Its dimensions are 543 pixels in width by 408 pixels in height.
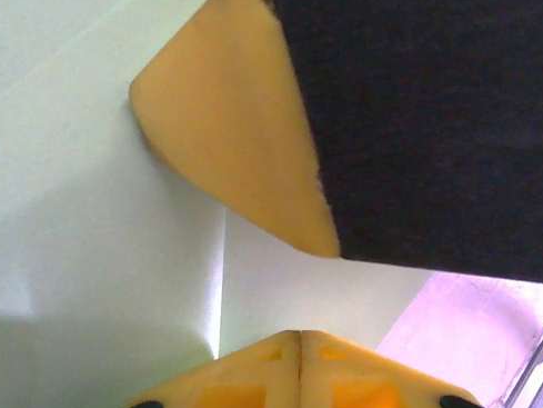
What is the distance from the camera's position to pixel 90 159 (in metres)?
0.074

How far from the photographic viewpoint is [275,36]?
1.79 inches

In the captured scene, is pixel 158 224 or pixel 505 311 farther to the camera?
pixel 505 311

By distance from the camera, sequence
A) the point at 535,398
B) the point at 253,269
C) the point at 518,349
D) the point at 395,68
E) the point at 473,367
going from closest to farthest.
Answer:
the point at 395,68 → the point at 253,269 → the point at 473,367 → the point at 518,349 → the point at 535,398

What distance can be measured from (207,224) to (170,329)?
0.023 metres

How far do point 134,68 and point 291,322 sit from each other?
69 millimetres

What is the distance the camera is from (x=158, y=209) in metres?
0.083

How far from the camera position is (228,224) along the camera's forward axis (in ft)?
0.306

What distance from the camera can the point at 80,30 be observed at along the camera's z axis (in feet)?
0.227

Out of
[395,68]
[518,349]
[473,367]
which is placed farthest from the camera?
[518,349]

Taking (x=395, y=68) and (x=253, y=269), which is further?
(x=253, y=269)

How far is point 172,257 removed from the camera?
0.286ft

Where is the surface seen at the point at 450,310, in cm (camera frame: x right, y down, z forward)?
(6.5, 3.9, 15.6)

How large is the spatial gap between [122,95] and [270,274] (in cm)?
5.1

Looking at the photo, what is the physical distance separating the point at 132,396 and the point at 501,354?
6.60 inches

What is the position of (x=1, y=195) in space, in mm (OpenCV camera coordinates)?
(-41, -1, 68)

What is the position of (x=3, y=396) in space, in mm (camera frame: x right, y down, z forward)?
(-44, 32, 75)

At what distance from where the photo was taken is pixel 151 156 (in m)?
0.080

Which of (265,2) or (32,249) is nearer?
(265,2)

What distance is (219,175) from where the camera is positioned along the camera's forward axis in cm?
6.3

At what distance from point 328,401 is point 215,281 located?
0.039m

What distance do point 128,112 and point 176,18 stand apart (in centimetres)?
1.9

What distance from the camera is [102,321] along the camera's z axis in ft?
0.267
